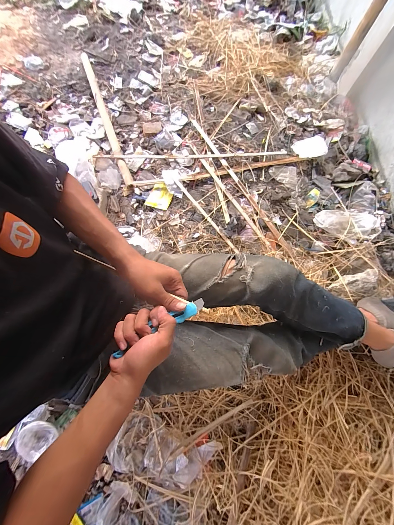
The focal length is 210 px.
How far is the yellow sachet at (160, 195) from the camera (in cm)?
97.0
